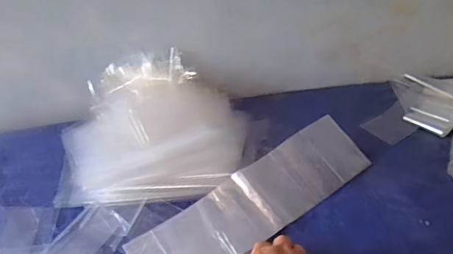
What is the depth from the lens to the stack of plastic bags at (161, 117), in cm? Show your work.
Edge pixels: (61, 132), (246, 132)
Physical span across the view: about 28.9 cm
Span in pixels = 246 - 61 = 185 px
Focal length: about 430 px
Distance from the camera = focal length * physical span / span in pixels = 430 * 28.9 / 185 = 67.2 cm
